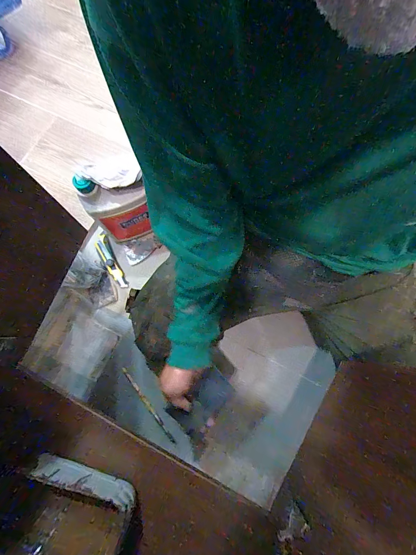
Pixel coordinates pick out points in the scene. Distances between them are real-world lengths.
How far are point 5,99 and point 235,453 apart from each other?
4.208 ft

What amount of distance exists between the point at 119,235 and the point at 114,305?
19.1 centimetres

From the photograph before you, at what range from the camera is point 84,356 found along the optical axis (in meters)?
0.696

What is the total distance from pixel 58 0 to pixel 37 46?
0.572 metres

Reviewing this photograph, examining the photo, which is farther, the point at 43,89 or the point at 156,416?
the point at 43,89

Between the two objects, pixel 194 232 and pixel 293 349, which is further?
pixel 293 349

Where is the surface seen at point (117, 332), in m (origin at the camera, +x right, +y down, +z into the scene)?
(-0.241, 0.147, 0.719)

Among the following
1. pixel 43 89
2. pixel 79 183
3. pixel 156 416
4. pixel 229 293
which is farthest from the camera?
pixel 43 89

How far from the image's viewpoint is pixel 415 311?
449 mm

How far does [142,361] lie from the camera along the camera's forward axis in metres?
0.695

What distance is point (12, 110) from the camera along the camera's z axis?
3.013 ft

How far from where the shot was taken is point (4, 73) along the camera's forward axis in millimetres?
918

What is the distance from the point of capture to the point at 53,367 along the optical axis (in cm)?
67.2

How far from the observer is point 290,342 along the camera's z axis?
689 millimetres

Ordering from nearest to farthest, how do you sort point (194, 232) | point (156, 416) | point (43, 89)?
point (194, 232) → point (156, 416) → point (43, 89)

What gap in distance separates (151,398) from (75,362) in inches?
8.41

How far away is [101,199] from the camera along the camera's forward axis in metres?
0.594

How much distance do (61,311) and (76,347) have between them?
3.85 inches

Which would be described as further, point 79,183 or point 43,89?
point 43,89

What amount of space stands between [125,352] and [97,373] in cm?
8.4

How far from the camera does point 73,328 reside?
2.290ft

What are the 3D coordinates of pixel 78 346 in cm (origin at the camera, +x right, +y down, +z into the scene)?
(-33.2, 17.7, 69.8)

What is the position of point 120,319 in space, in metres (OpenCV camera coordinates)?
(-0.234, 0.111, 0.724)
